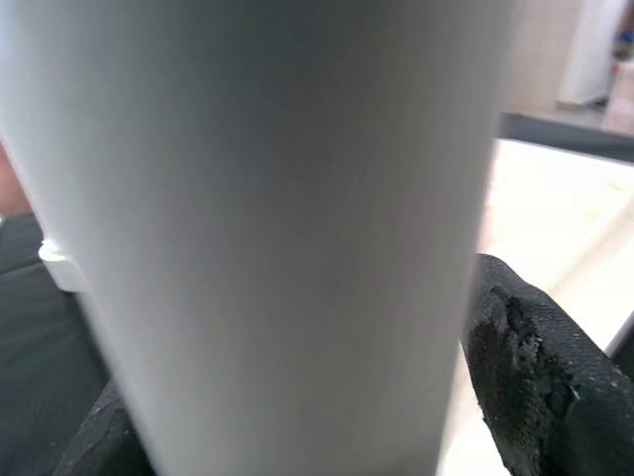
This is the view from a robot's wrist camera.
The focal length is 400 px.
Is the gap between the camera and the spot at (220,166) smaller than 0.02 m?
no
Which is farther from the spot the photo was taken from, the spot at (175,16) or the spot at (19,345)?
The spot at (19,345) is farther.
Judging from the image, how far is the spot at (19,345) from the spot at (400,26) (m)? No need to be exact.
Around 0.35 m, point to point.
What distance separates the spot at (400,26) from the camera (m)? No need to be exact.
0.04 m from the camera.
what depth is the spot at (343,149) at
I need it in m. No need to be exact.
The spot at (343,149) sits about 0.04 m away.
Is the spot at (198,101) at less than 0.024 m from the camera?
no
